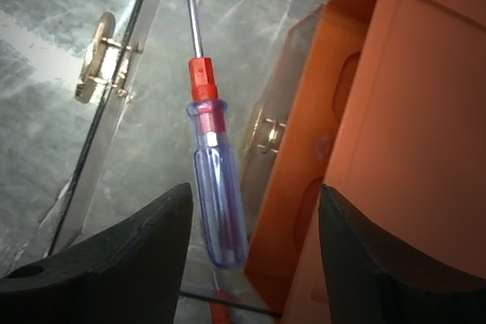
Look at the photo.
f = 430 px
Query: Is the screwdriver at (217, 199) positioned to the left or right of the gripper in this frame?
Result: left
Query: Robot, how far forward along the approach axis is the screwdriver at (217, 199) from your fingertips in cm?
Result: 2.6
